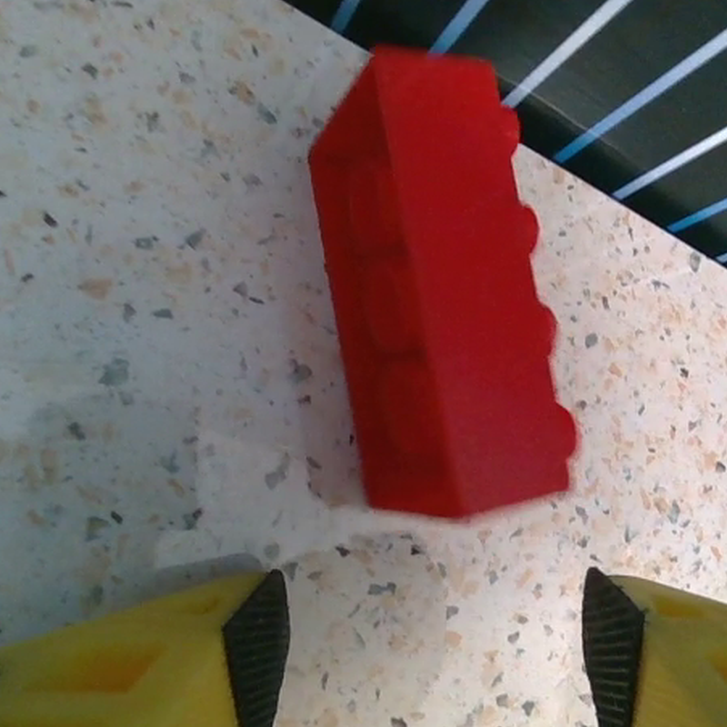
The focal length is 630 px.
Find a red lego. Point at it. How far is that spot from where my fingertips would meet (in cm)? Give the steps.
Where the fingertips would meet: pixel (435, 605), depth ≈ 9.3 cm
Red lego: pixel (444, 297), depth ≈ 8.9 cm
Forward = object depth − fingertip depth = 8.9 − 9.3 = -0.4 cm
Right of the fingertips ≈ 0.1 cm
Down from the fingertips ≈ -4.5 cm
Total distance = √(forward² + right² + down²) = √((-0.4)² + 0.1² + (-4.5)²) = 4.5 cm
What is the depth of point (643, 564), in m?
0.133
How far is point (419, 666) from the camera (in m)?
0.107
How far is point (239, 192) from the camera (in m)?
0.104
